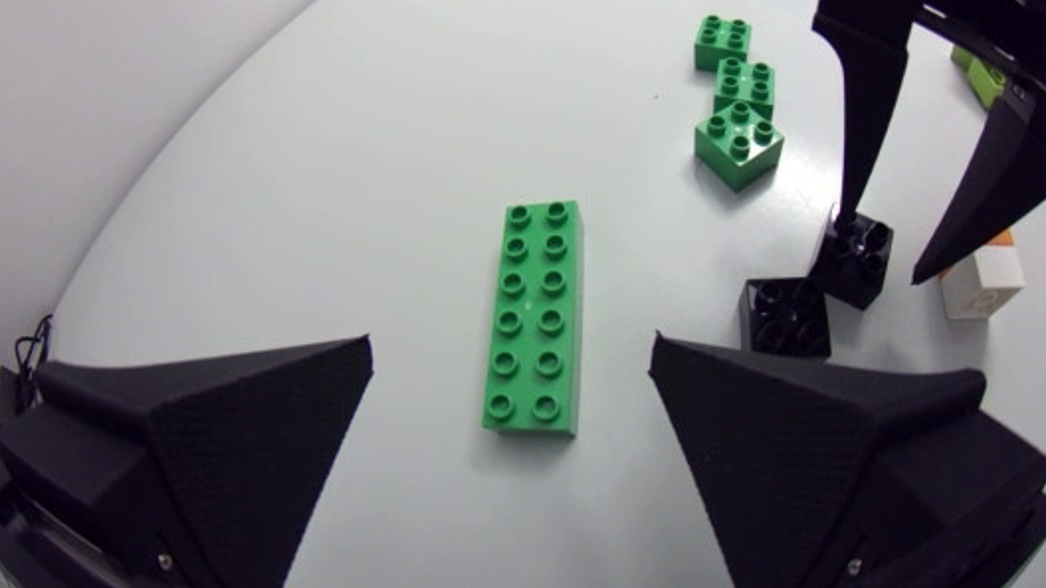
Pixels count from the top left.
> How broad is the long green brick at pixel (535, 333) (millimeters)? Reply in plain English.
The physical width of the long green brick at pixel (535, 333) comes out to 32 millimeters.
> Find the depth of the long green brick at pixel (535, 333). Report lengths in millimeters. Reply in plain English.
Along the camera's viewing axis, the long green brick at pixel (535, 333) is 162 millimeters out.
